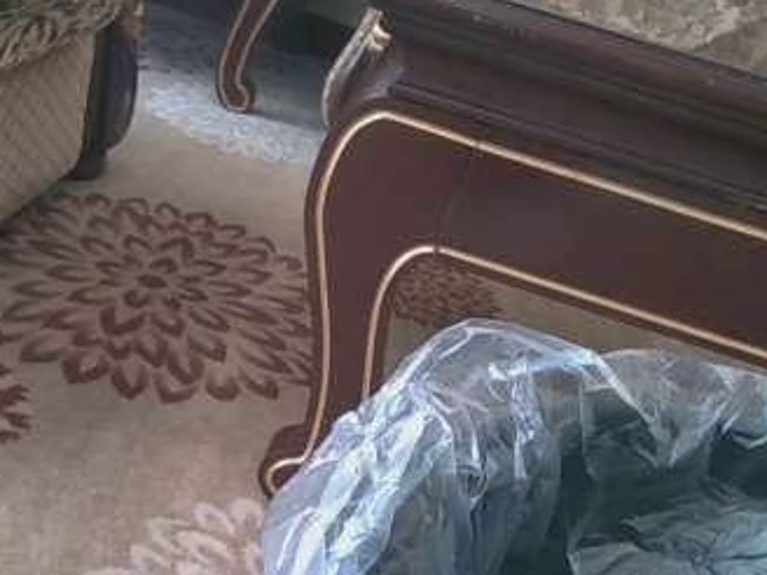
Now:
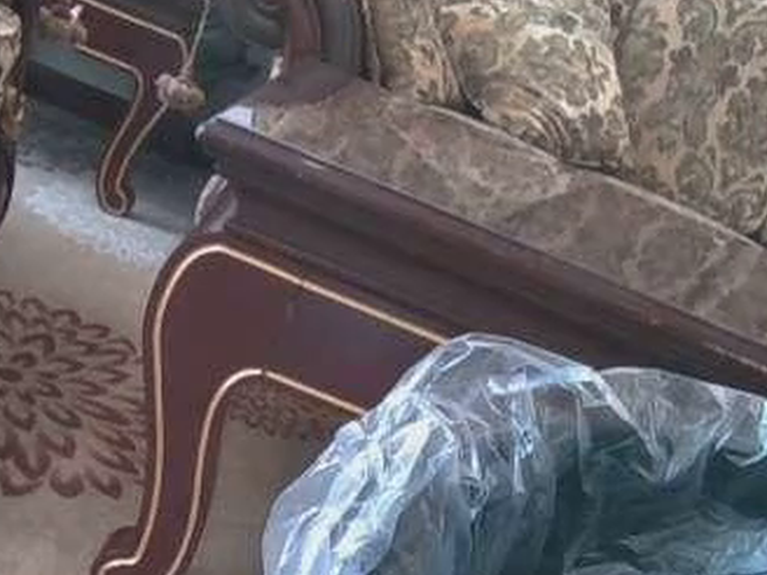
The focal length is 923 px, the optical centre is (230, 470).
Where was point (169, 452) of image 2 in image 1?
[336, 341]
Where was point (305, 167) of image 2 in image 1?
[482, 7]
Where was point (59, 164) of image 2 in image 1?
[175, 65]
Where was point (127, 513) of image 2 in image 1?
[287, 412]
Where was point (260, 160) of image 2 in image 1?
[432, 5]
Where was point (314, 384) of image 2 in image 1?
[489, 256]
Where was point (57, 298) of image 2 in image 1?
[189, 201]
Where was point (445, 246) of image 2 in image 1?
[646, 84]
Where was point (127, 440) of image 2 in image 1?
[278, 340]
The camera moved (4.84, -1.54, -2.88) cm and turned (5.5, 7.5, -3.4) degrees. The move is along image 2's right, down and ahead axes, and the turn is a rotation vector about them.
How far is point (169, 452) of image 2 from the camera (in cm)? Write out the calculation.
Same point in image 1: (336, 341)
Lens distortion: small
With the camera's turn undone = (336, 341) rotated by (-5.5, -7.5, 3.4) degrees = (219, 434)
Disparity in x = 219 - 169 = 50 px
Pixels from centre = 219 - 230 = -11 px
Depth = (focal length × move right - pixels from centre × move ahead) / disparity = (923 × 4.84 - (-11) × (-2.88)) / 50 = (4467.32 - 31.68) / 50 = 4435.64 / 50 = 88.7 cm
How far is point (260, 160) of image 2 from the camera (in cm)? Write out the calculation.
Same point in image 1: (432, 5)
Lens distortion: small
With the camera's turn undone = (432, 5) rotated by (-5.5, -7.5, 3.4) degrees = (325, 128)
Disparity in x = 325 - 260 = 65 px
Pixels from centre = 325 - 230 = 95 px
Depth = (focal length × move right - pixels from centre × move ahead) / disparity = (923 × 4.84 - 95 × (-2.88)) / 65 = (4467.32 - (-273.6)) / 65 = 4740.92 / 65 = 72.9 cm
